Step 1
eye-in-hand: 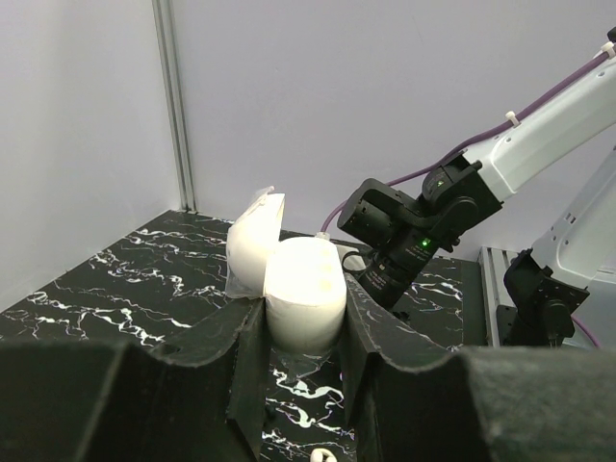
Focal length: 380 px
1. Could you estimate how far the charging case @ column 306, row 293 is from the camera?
about 106 mm
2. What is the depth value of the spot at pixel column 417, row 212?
about 424 mm
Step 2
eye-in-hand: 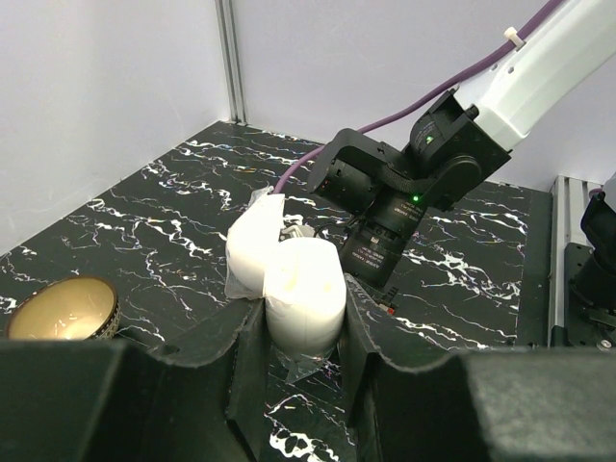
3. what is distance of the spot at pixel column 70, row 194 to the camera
about 636 mm
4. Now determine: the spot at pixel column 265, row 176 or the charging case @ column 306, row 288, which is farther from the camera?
the spot at pixel column 265, row 176
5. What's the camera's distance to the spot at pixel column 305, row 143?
about 823 mm
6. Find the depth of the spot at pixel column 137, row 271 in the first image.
about 704 mm
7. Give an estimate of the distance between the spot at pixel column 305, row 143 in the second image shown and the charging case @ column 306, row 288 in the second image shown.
about 749 mm
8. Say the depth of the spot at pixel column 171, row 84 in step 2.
about 760 mm
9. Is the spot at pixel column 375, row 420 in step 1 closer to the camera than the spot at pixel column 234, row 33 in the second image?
yep
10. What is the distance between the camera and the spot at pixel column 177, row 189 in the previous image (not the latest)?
about 973 mm
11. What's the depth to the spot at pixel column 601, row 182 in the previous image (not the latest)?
about 409 mm
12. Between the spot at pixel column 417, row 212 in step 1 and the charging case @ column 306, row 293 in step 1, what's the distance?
about 344 mm
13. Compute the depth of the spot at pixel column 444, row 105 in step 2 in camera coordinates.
about 335 mm
